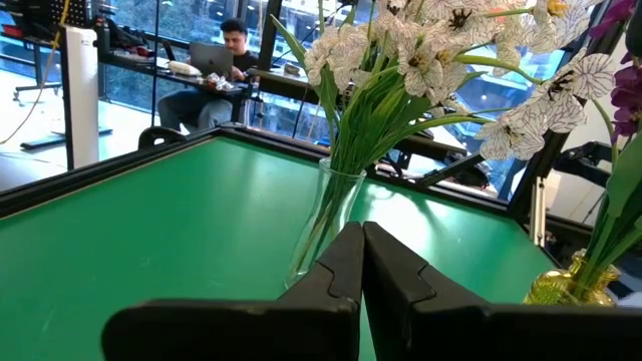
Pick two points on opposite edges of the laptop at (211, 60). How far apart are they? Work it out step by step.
Physical span ≈ 29.1 cm
Opposite edges: (191, 58), (232, 63)
Apparent span = √((232 − 191)² + (63 − 58)²) = 41 px
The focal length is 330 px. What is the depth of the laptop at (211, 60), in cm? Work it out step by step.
Distance = focal length × physical span ÷ apparent span = 330 × 29.1 ÷ 41 = 234.2 cm
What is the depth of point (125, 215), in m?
0.417
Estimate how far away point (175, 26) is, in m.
3.264
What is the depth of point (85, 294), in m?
0.291
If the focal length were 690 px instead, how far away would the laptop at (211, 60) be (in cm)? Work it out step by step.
Distance = focal length × physical span ÷ apparent span = 690 × 29.1 ÷ 41 = 489.7 cm
